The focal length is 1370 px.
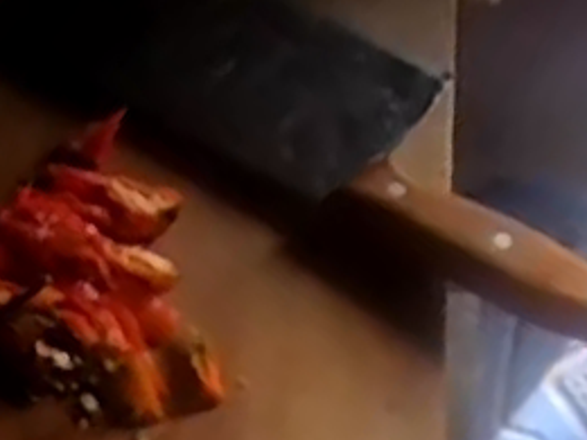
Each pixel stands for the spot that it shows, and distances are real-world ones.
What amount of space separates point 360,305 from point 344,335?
0.54 inches

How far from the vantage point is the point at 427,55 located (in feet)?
1.908

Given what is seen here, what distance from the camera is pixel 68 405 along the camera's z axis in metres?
0.475

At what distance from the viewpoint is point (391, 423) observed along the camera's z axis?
0.487 metres

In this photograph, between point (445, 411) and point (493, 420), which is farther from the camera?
point (493, 420)

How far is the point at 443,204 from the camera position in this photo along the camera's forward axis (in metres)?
0.509

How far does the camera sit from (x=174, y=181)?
52.4 cm

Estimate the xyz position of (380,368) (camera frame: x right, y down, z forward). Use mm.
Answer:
(31, 54, 495)

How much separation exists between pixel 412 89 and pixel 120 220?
0.442 ft

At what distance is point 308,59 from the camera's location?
56.4cm

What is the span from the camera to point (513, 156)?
1069mm

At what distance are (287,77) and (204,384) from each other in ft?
0.463

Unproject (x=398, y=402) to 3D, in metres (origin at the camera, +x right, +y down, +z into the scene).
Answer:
(0.038, 0.065, 0.491)

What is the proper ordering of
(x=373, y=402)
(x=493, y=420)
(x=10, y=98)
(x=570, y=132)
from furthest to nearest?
(x=570, y=132), (x=493, y=420), (x=10, y=98), (x=373, y=402)

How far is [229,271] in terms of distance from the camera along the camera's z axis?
50.5cm

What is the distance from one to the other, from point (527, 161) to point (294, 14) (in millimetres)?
533

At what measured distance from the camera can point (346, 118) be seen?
0.544 meters

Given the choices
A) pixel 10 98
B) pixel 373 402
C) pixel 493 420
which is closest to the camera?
pixel 373 402

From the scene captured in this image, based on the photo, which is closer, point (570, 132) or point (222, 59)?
point (222, 59)

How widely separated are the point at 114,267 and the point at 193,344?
0.131ft

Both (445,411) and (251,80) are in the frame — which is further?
(251,80)

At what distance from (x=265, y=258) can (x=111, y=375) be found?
74 millimetres

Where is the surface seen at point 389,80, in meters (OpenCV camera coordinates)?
(0.039, -0.056, 0.557)
